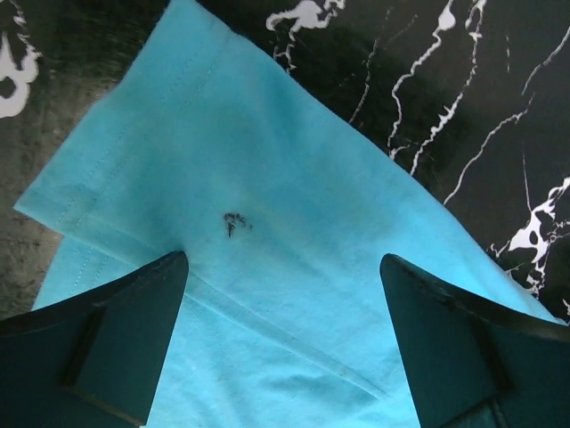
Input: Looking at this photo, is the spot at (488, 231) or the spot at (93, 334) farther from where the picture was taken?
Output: spot at (488, 231)
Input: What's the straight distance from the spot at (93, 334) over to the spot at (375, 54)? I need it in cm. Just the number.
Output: 13.3
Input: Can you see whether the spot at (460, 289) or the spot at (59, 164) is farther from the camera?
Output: spot at (59, 164)
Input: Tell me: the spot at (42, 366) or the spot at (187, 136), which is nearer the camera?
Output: spot at (42, 366)
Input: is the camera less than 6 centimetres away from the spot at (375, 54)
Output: No
